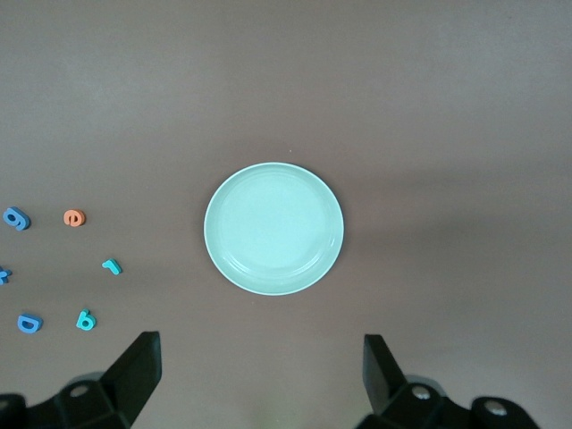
the camera and the green plate located at 273,228 more than 10 inches apart? yes
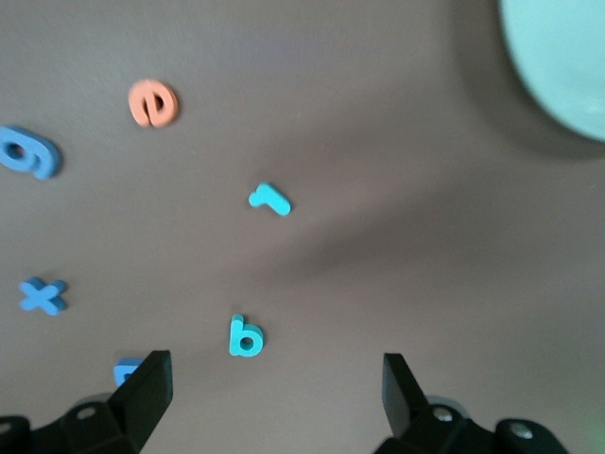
the camera and the teal letters located at 271,200 more than 5 inches apart? yes
